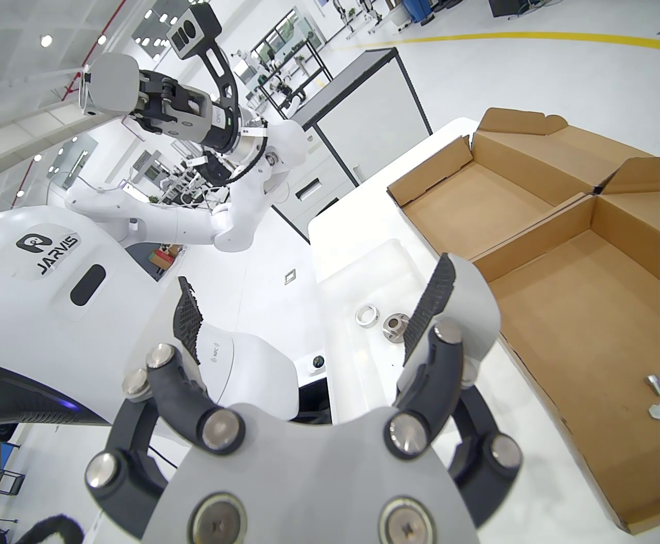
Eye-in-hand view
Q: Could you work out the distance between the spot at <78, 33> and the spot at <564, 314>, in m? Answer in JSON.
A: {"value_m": 7.79}
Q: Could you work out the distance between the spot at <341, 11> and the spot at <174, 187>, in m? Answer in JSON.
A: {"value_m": 4.89}
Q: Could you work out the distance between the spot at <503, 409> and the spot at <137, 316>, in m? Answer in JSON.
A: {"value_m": 0.52}
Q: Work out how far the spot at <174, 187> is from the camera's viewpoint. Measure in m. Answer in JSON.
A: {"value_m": 4.97}
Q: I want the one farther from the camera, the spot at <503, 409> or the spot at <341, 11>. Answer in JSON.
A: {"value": "spot at <341, 11>"}
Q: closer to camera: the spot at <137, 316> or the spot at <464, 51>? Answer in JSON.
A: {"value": "spot at <137, 316>"}
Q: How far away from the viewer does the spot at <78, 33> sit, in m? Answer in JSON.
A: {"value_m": 4.27}
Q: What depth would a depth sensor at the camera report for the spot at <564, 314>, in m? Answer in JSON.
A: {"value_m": 0.30}
